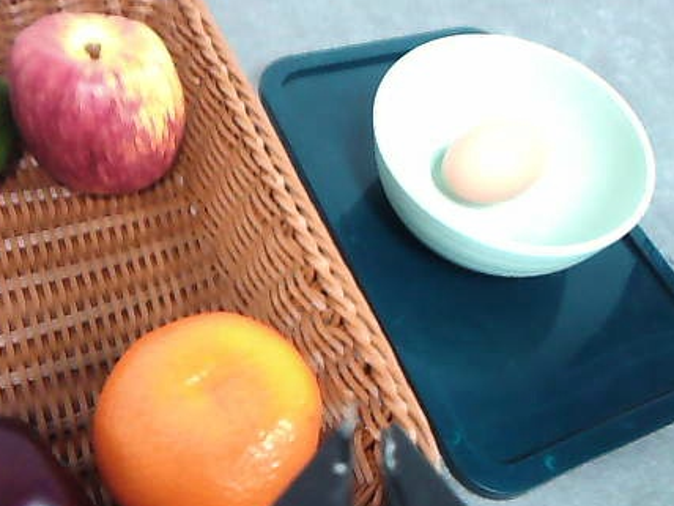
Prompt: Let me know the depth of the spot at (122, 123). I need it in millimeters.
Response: approx. 300 mm

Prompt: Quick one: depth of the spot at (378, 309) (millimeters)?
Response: approx. 340 mm

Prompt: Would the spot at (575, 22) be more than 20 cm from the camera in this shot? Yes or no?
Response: yes

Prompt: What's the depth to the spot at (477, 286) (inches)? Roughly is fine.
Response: approx. 14 in

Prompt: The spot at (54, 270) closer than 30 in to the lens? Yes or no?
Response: yes

